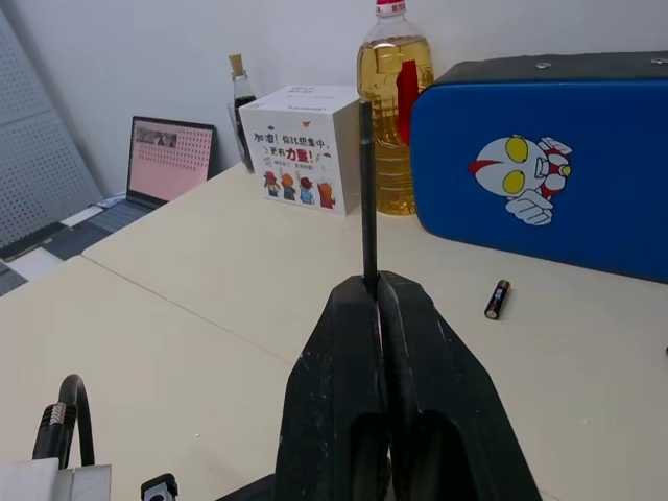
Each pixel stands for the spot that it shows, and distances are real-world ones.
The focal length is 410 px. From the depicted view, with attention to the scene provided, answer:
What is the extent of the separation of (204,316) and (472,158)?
329mm

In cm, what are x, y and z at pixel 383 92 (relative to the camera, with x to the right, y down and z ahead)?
(6.7, -19.3, 48.8)

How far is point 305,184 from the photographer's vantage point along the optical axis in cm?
59.5

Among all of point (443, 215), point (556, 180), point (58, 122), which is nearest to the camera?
point (556, 180)

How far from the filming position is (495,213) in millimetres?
434

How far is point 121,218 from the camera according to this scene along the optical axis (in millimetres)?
1044

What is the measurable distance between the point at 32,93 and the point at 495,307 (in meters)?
1.450

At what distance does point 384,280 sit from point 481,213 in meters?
0.391

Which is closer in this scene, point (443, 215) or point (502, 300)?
point (502, 300)

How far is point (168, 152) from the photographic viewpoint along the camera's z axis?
39.12 inches

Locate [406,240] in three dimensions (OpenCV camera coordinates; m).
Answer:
(0.097, -0.016, 0.505)

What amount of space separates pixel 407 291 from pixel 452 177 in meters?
0.386

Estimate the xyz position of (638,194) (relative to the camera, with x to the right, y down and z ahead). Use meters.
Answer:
(0.269, -0.051, 0.349)

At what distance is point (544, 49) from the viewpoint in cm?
43.6

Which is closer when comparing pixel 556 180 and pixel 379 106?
pixel 556 180

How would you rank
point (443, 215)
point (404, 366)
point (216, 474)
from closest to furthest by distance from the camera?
1. point (404, 366)
2. point (216, 474)
3. point (443, 215)

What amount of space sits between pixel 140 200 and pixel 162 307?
2.371 ft

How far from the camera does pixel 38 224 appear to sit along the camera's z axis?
1352mm

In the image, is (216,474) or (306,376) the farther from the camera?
(216,474)

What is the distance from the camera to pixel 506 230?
438mm

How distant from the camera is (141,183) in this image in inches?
42.63

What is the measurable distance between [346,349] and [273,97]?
0.597 meters

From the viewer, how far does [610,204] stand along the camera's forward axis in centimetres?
36.6
